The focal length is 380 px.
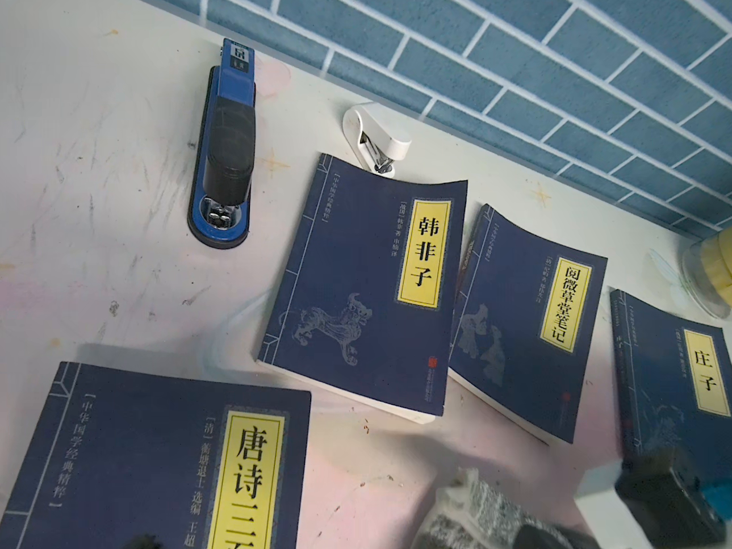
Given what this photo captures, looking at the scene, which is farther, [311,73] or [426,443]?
[311,73]

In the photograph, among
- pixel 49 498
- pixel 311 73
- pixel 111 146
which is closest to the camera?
pixel 49 498

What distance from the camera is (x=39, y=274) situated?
0.673 ft

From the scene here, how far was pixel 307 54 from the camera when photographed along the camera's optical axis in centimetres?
40.7

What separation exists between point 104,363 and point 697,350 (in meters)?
0.56

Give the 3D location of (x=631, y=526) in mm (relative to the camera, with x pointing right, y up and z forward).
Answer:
(117, -105, 166)

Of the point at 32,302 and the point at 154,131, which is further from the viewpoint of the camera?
the point at 154,131

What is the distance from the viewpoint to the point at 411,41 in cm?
40.0

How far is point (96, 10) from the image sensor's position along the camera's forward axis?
0.989 ft

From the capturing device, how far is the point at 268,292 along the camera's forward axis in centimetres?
26.3

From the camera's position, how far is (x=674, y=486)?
156mm

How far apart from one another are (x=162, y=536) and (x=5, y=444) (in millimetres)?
89

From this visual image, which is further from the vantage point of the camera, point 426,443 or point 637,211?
point 637,211

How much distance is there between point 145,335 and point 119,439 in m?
0.06

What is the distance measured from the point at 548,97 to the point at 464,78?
0.322ft

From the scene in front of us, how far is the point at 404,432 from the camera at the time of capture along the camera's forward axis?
0.26m

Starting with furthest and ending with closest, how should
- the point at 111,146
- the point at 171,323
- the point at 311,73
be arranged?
the point at 311,73 → the point at 111,146 → the point at 171,323

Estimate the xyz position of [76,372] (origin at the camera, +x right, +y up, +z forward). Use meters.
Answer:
(-0.146, -0.046, 0.177)

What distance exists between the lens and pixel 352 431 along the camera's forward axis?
247mm

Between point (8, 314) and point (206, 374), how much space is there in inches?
4.19

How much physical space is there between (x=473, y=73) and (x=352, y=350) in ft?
1.04

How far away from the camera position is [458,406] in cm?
29.4

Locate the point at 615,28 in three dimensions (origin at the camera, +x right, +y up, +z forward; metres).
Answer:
(0.227, 0.208, 0.397)
